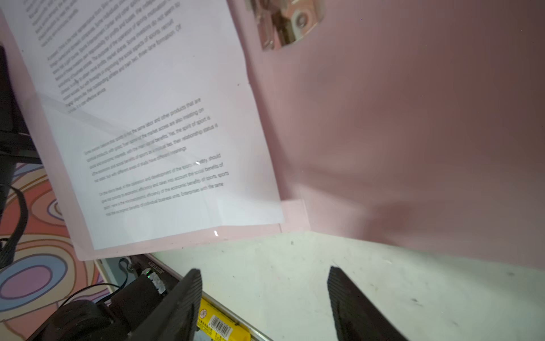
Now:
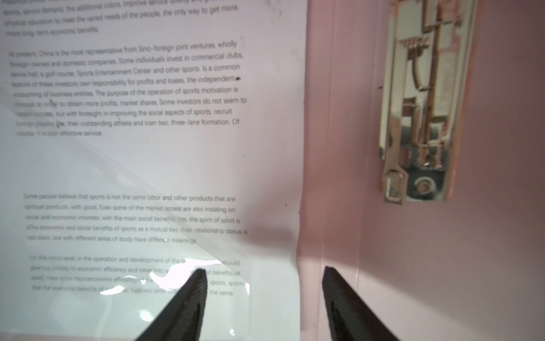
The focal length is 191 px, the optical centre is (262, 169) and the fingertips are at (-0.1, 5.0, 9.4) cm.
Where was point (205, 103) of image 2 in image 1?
[154, 25]
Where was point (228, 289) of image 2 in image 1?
[219, 180]
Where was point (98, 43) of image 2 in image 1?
[81, 20]
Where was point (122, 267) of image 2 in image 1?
[148, 185]
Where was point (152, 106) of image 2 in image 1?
[124, 50]
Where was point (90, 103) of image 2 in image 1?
[92, 69]
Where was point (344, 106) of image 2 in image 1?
out of view
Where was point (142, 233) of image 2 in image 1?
[152, 154]
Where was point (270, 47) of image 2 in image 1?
out of view
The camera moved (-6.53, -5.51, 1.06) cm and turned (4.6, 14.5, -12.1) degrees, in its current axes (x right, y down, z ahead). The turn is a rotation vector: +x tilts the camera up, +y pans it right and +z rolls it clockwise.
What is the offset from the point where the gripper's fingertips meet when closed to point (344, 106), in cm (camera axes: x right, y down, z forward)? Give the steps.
Same point in image 1: out of view, so can't triangulate
Depth by eye ~ 10.0 cm
Right of the camera ~ 4.3 cm
Down from the camera ~ -3.1 cm
From the fingertips = (right, down, depth) - fingertips = (4.3, -3.1, 10.0) - (-0.1, 5.0, 9.4) = (4.4, -8.1, 0.6) cm
Between the fingers? no
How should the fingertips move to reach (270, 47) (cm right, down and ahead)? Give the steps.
Same point in image 1: out of view, so can't triangulate
Depth by eye ~ 10.7 cm
Right of the camera ~ 0.5 cm
Down from the camera ~ -6.4 cm
From the fingertips = (right, down, depth) - fingertips = (0.5, -6.4, 10.7) - (-0.1, 5.0, 9.4) = (0.6, -11.4, 1.3) cm
Between the fingers? no
